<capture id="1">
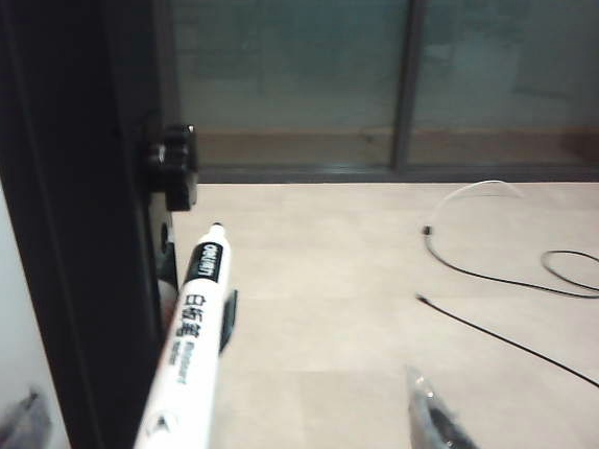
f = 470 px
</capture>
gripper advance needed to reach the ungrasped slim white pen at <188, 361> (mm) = 19
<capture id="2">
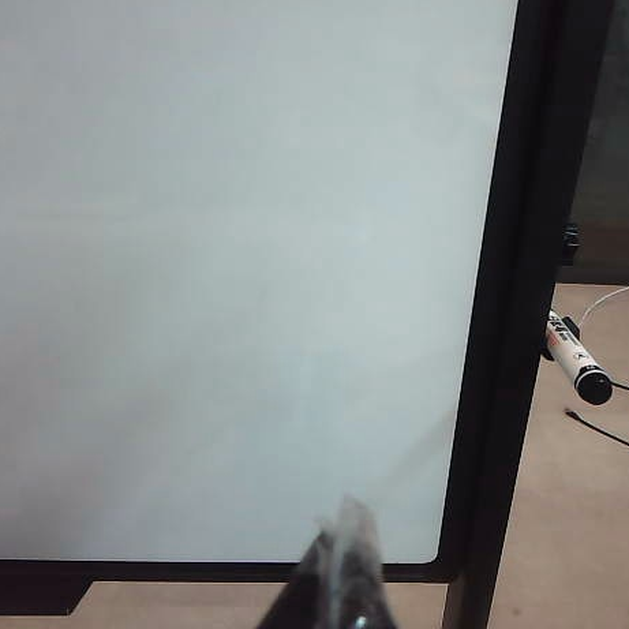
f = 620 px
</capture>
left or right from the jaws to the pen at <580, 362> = right
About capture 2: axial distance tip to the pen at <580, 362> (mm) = 165
